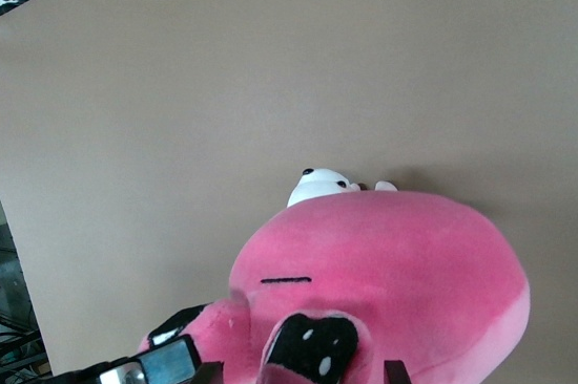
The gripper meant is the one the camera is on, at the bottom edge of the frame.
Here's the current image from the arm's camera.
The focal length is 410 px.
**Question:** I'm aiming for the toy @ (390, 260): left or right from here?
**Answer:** Right

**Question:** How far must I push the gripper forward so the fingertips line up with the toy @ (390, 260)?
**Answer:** 5.8 cm

